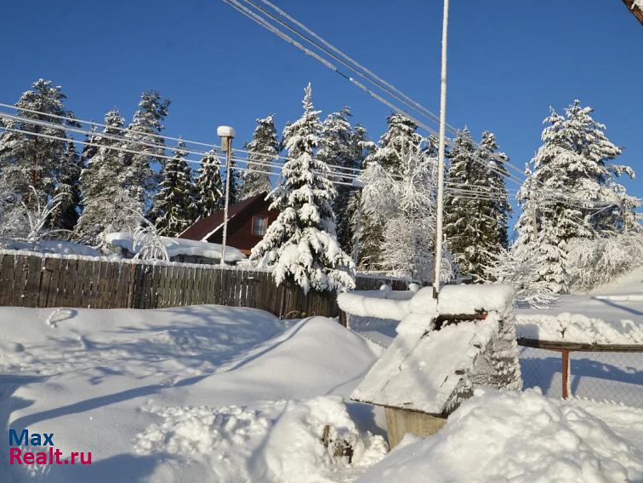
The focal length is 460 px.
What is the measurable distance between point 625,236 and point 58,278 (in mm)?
30181

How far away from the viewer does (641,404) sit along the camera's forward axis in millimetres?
8351

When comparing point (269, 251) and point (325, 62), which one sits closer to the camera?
point (325, 62)

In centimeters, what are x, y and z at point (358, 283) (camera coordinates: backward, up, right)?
(-2269, -205, 182)

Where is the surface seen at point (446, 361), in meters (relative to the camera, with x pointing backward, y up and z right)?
(-5.56, -1.44, 1.50)

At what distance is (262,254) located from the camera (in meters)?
18.7

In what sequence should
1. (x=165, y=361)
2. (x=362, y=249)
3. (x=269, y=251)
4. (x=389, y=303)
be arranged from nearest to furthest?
1. (x=389, y=303)
2. (x=165, y=361)
3. (x=269, y=251)
4. (x=362, y=249)

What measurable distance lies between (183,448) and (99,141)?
44.5 meters

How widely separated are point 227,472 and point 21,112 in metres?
42.3

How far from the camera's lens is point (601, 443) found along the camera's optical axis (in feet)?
10.7

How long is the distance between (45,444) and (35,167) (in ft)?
122

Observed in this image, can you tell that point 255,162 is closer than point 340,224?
Yes

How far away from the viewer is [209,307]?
14429 millimetres

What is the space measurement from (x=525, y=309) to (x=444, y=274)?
9.46 metres

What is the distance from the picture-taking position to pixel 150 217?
147 feet

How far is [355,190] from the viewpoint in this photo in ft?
140

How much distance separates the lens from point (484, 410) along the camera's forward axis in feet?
12.5

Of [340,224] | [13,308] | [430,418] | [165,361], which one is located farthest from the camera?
[340,224]

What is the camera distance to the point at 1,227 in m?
17.1

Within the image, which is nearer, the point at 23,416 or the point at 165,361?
the point at 23,416

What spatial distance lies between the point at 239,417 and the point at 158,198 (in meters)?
39.3

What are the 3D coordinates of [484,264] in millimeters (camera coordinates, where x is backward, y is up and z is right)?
(-34439, -1710, 12144)

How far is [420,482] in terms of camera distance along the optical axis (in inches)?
133
